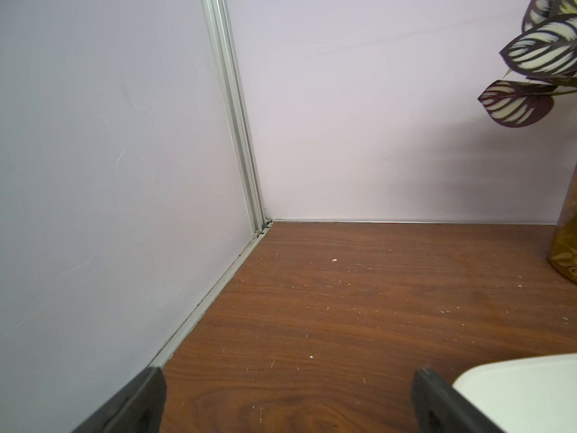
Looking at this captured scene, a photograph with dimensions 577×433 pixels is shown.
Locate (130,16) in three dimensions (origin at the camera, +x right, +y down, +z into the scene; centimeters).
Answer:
(-20.0, -23.6, 33.2)

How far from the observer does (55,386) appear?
0.748ft

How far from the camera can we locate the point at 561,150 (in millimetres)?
392

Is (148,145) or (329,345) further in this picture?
(148,145)

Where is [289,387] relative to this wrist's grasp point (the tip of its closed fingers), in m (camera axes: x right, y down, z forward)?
(-0.001, 0.099, 0.134)

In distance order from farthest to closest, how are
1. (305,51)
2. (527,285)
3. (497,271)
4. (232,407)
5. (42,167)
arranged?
(305,51), (497,271), (527,285), (42,167), (232,407)

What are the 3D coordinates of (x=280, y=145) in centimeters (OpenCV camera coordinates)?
(-1.8, -14.2, 54.9)

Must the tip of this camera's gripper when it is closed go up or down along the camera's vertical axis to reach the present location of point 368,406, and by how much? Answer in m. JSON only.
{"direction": "down", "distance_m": 0.098}

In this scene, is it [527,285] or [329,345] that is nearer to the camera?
[329,345]

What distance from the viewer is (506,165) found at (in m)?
0.424

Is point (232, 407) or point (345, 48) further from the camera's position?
point (345, 48)

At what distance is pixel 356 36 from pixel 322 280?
1.258ft

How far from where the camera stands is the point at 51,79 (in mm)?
249

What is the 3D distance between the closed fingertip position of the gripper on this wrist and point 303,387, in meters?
0.165

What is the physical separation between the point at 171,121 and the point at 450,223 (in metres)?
0.511

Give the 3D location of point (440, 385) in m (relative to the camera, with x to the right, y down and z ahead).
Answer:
(0.051, 0.052, 0.075)

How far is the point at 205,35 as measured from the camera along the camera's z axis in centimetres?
46.2

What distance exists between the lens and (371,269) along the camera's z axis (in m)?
0.367

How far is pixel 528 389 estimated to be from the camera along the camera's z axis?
16.2 centimetres

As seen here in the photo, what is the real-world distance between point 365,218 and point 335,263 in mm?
189

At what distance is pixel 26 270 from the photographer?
22.0 centimetres

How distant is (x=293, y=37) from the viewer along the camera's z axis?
0.458 meters

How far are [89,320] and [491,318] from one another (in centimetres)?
44.7

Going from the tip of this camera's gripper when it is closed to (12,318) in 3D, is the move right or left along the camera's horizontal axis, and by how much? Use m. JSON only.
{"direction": "left", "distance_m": 0.240}

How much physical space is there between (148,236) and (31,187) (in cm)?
13.0

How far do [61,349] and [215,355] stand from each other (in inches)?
5.86

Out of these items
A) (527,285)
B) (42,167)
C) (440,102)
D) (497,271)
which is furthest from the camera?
(440,102)
